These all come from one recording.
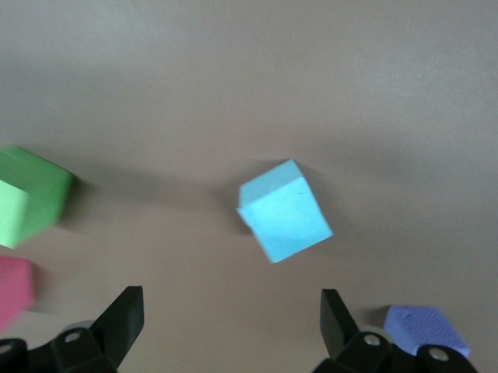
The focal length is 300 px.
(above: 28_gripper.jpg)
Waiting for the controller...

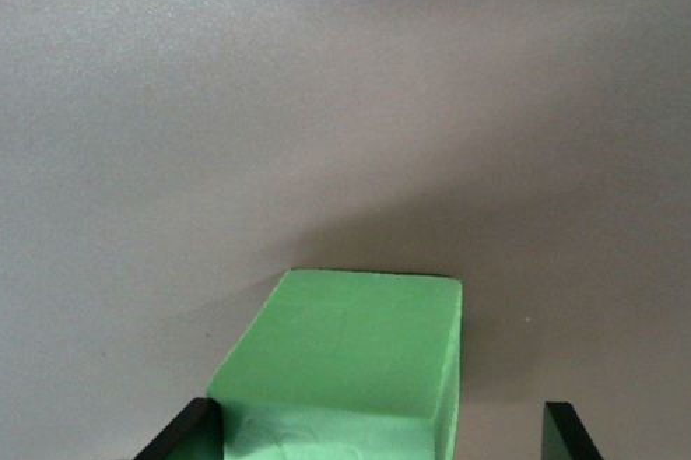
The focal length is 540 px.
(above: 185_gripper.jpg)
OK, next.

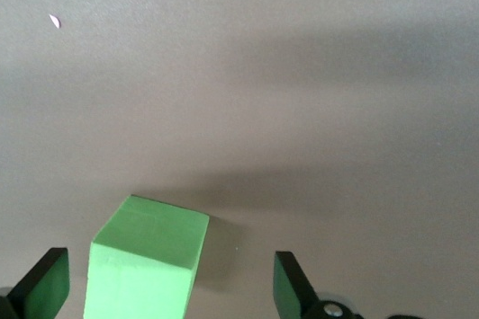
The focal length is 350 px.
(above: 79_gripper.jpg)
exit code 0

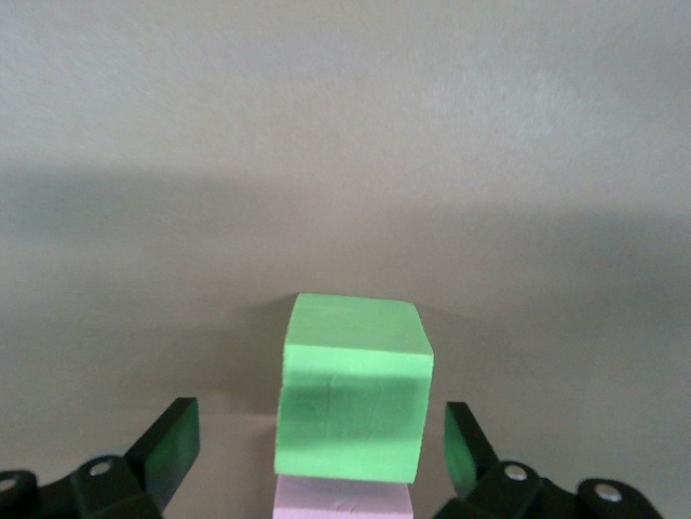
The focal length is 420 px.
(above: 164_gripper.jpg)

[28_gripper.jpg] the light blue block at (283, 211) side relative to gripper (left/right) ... Right
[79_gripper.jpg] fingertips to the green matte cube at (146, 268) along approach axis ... 0.03 m
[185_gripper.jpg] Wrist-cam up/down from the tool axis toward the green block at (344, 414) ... Up
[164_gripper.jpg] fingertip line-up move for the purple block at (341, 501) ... 0.01 m right and 0.03 m down
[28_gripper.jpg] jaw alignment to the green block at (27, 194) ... 0.18 m left and 0.05 m up
